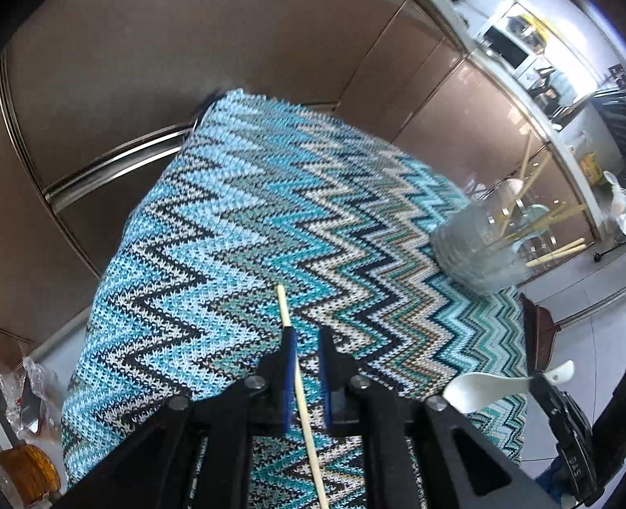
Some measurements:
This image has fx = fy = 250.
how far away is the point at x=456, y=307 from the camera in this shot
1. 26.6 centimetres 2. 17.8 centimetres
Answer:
1.
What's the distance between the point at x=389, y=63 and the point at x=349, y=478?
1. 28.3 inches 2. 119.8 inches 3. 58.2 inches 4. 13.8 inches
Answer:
1.
